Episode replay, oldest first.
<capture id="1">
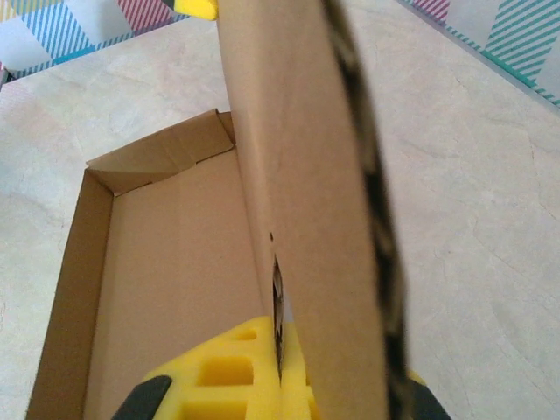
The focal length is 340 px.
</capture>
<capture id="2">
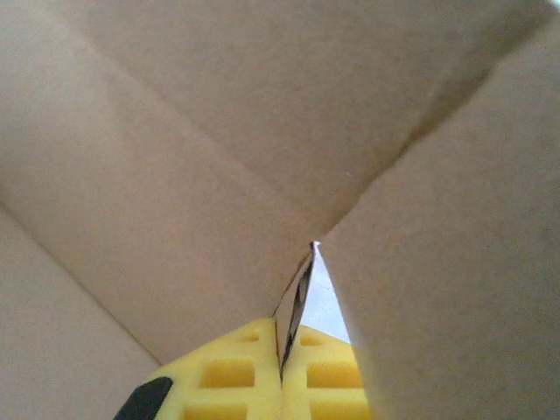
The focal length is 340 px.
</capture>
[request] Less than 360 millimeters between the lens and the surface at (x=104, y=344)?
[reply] Yes.
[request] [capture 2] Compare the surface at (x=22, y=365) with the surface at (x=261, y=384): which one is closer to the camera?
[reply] The surface at (x=261, y=384).
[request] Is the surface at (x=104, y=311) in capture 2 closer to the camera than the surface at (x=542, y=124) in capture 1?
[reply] Yes.
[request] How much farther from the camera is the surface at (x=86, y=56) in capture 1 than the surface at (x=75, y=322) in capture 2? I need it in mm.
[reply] 410 millimeters.
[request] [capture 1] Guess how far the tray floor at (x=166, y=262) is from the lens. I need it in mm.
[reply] Around 330 millimeters.
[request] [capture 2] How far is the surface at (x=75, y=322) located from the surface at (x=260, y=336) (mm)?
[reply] Around 221 millimeters.
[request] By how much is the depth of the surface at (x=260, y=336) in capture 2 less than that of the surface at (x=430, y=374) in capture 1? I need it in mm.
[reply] 165 millimeters.
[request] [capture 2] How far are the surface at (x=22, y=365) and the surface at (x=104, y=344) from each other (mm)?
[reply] Around 51 millimeters.
